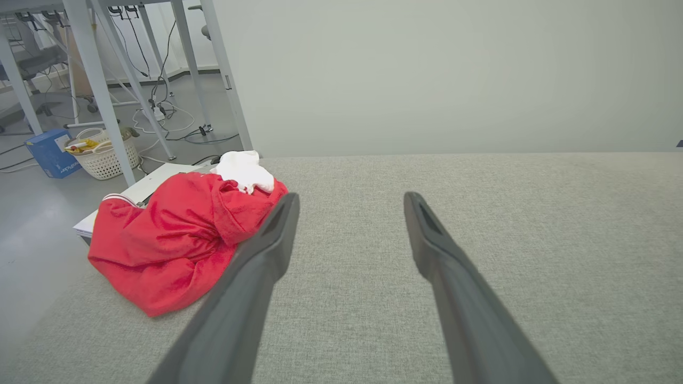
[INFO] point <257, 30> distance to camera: 57.0 centimeters
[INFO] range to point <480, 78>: 57.6 centimeters
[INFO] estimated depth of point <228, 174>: 34.8 centimeters
